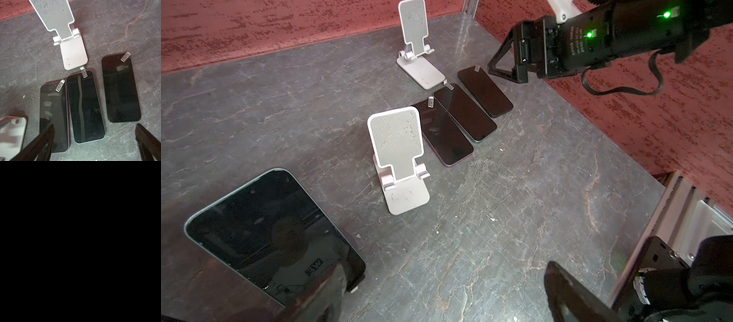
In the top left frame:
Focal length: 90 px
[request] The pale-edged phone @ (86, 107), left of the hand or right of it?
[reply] left
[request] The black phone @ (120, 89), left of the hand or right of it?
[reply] right
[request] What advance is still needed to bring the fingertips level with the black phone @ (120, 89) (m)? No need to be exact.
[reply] 0.12 m
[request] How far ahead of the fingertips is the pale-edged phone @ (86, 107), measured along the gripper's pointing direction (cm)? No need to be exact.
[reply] 10 cm
